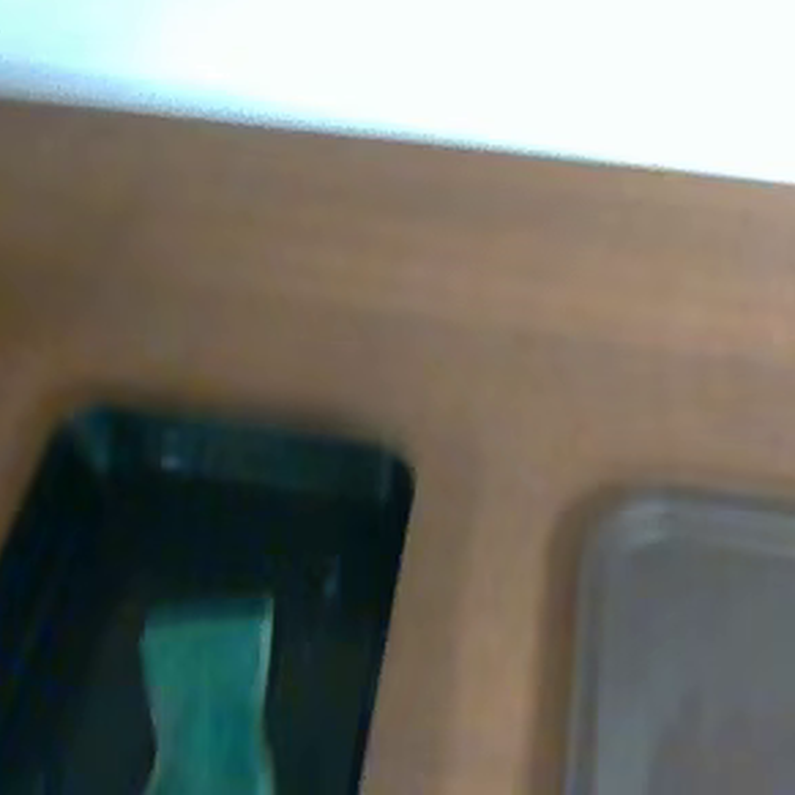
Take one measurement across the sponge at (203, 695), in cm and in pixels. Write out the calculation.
Real size ≈ 5.2 cm
Opposite edges: (146, 695), (266, 695)
Size in pixels = 266 - 146 = 120 px
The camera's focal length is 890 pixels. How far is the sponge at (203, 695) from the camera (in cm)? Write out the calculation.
Depth = focal length * real size / size in pixels = 890 * 5.2 / 120 = 38.6 cm
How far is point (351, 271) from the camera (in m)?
0.549
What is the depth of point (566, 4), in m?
0.515
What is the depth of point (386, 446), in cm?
44.4
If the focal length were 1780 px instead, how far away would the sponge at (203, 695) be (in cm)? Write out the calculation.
Depth = focal length * real size / size in pixels = 1780 * 5.2 / 120 = 77.1 cm
